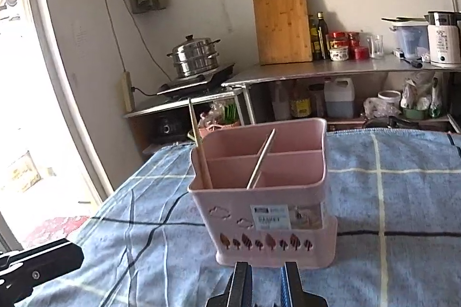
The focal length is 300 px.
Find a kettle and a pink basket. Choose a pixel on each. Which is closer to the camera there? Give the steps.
Kettle: at (446, 48), depth ≈ 90.9 cm
Pink basket: at (269, 224), depth ≈ 31.1 cm
Comparison: 31.1 < 90.9
Closer to the camera: pink basket
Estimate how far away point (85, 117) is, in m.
1.29
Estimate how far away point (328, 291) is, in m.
0.29
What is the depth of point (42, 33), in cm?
100.3
